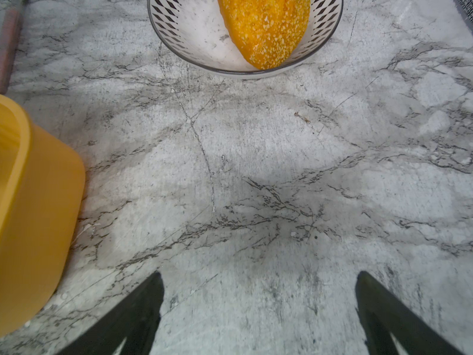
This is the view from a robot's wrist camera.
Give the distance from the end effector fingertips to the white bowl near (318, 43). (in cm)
20.5cm in a straight line.
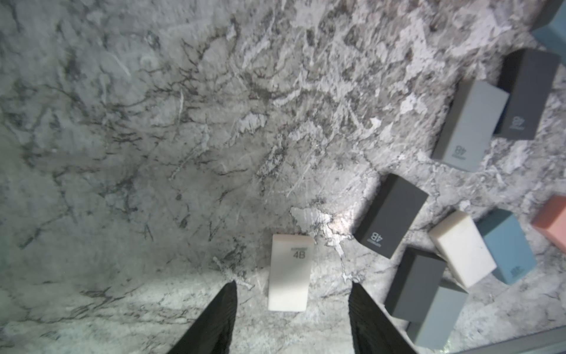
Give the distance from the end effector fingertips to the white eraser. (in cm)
2.3cm in a straight line.
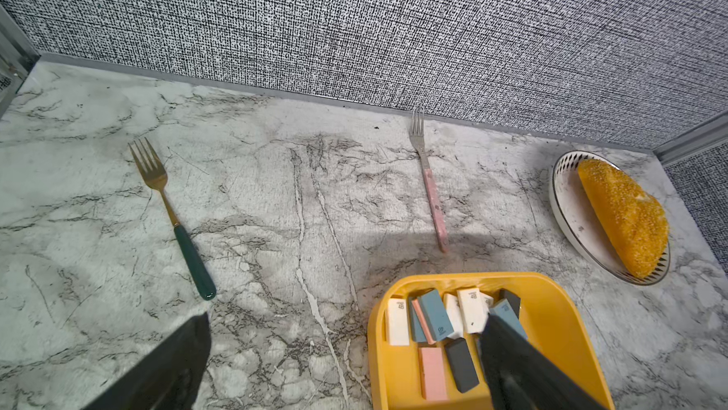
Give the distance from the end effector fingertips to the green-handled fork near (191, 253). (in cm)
25.3cm in a straight line.
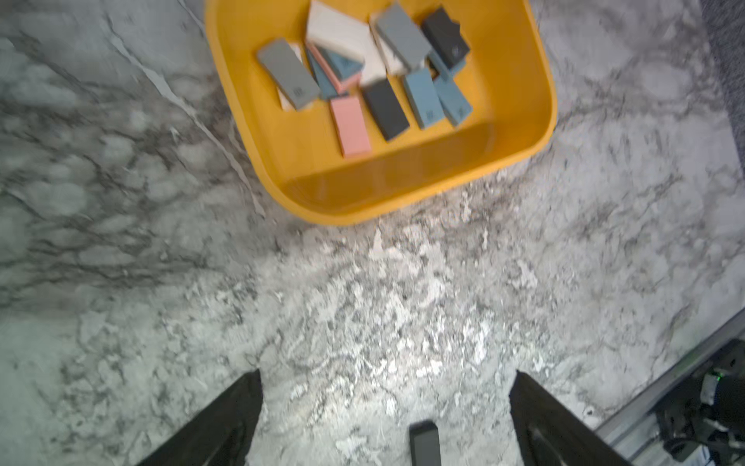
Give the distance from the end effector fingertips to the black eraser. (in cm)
17.6cm in a straight line.
